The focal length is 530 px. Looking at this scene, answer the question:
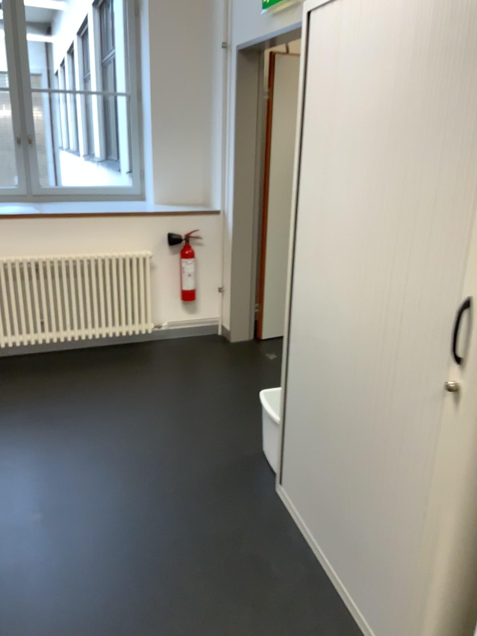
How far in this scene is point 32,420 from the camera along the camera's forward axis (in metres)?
2.85

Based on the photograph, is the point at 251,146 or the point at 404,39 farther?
the point at 251,146

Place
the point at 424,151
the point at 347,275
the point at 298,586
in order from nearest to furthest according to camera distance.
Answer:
the point at 424,151 < the point at 347,275 < the point at 298,586

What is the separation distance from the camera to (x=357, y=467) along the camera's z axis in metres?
1.59

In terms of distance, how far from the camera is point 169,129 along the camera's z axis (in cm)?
413

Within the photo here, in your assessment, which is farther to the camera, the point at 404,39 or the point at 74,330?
the point at 74,330

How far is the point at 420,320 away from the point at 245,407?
191cm

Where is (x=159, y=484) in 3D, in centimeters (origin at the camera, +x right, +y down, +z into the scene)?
(-35, 77, 235)

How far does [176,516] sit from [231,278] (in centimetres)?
214

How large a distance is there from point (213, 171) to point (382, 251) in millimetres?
2758

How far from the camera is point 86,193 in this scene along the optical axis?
4.23 metres

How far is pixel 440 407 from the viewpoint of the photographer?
1.21 m

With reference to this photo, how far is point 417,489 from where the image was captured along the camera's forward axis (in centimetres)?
133

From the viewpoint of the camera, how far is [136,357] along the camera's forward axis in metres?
3.68

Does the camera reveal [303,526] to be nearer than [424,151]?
No

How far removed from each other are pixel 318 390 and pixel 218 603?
778 millimetres

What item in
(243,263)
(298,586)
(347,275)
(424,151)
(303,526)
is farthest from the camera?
(243,263)

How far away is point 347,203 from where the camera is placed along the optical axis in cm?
157

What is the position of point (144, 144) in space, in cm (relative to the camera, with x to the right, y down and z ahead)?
(-74, -133, 425)

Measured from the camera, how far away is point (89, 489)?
2299mm

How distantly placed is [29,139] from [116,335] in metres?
1.65

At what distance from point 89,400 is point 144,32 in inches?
109

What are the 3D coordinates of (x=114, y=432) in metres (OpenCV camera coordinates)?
(-0.64, 0.63, 2.75)
